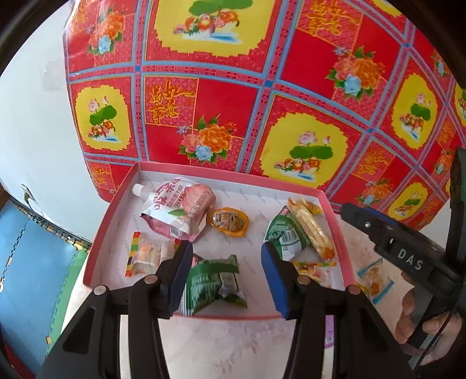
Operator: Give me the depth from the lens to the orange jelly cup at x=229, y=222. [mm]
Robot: The camera is 199 mm from the orange jelly cup at x=229, y=222.
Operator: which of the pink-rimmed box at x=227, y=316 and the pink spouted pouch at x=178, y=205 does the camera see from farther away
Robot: Looks like the pink spouted pouch.
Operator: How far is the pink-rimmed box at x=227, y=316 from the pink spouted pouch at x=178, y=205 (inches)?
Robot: Around 4.8 in.
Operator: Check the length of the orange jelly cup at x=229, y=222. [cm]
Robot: I'd guess 4.7 cm.
